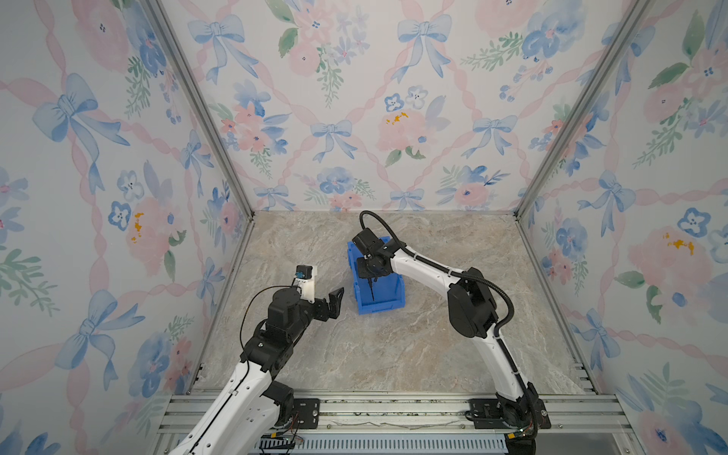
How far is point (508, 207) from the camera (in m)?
1.244
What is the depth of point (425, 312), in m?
0.943
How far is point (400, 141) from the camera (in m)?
1.006
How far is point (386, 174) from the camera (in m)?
1.111
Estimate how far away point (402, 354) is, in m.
0.858
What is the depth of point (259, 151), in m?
1.038
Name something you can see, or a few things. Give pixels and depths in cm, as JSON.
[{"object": "aluminium base rail", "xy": [341, 413], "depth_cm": 76.9}]
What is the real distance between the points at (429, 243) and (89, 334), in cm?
99.0
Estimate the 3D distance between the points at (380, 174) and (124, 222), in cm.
79.4
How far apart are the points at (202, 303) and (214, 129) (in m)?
0.580
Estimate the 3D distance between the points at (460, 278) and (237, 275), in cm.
81.0
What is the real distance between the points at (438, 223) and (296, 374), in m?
0.778
